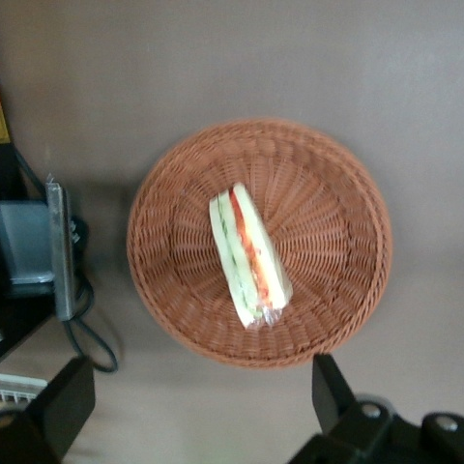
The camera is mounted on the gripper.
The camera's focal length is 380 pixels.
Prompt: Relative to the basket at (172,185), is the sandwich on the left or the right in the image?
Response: right

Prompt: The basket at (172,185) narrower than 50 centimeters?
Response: yes

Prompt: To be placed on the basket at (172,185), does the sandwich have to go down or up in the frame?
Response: up

